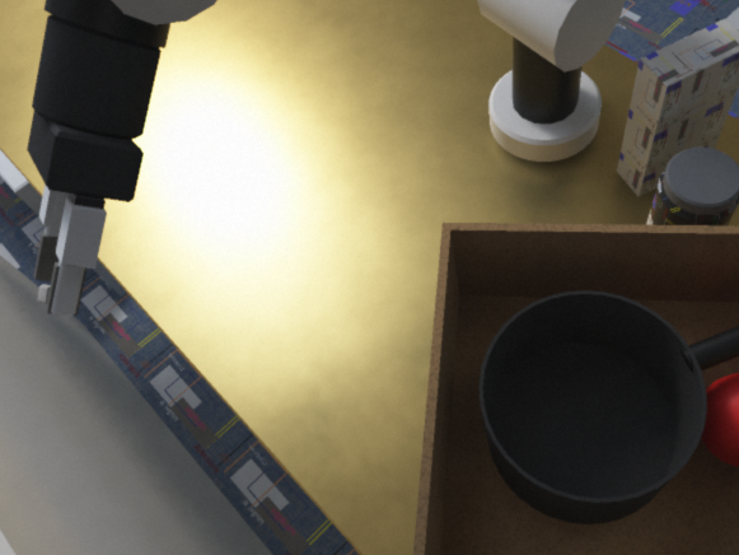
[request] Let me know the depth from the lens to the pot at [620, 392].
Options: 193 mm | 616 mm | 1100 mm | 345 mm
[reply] 616 mm
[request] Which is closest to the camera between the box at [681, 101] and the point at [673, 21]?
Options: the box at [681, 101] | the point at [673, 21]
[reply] the box at [681, 101]
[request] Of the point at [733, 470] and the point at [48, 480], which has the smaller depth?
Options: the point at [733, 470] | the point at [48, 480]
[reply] the point at [733, 470]
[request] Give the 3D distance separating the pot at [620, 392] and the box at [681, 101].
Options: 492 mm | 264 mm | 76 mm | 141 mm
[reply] 264 mm
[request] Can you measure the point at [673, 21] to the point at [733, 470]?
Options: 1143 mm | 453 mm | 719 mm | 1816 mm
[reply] 1816 mm
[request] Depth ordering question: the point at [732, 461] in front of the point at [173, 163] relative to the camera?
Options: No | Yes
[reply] Yes
